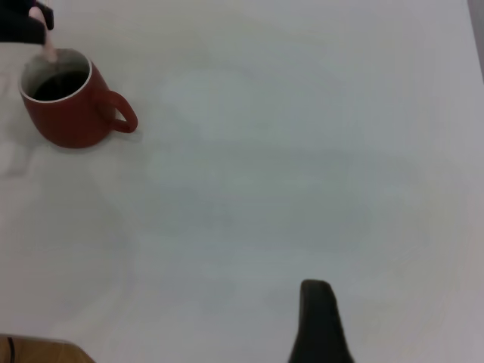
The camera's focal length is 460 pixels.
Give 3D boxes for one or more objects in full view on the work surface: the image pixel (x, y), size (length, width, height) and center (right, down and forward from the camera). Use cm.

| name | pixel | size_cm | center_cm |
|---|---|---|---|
| red mug | [82, 119] | [11.5, 8.4, 9.1] | [-19.0, -9.6, 55.0] |

